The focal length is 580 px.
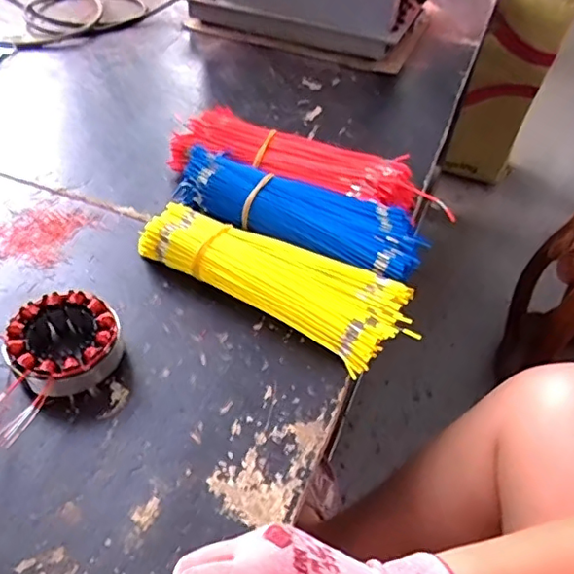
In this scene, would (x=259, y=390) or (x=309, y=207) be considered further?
(x=309, y=207)

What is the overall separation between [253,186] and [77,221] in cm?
18.3

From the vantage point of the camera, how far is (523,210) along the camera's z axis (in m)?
1.68

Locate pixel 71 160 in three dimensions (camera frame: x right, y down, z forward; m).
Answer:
(-0.244, -0.141, 0.652)

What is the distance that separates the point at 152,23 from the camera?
938 millimetres

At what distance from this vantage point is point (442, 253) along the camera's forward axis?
56.44 inches

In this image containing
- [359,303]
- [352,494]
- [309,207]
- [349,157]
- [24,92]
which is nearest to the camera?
[359,303]

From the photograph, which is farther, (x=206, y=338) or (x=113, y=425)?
(x=206, y=338)

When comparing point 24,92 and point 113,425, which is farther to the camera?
point 24,92

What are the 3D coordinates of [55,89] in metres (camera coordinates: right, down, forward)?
(-0.304, -0.256, 0.762)

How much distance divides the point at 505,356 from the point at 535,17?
2.223 feet

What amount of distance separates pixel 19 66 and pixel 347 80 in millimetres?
456

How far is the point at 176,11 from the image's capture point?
93.4 cm

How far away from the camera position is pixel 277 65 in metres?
0.86

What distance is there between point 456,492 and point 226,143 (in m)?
0.43

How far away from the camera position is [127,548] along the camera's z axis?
364mm

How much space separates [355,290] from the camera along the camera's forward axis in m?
0.50

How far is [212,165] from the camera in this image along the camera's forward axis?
0.58 meters

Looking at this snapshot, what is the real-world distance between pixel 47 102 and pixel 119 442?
1.687 feet

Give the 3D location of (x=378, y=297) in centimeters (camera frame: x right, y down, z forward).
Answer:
(7.6, 1.0, 49.2)

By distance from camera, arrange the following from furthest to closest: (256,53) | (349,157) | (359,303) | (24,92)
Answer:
(256,53) > (24,92) > (349,157) > (359,303)

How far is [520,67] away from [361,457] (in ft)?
2.95

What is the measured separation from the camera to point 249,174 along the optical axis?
589mm
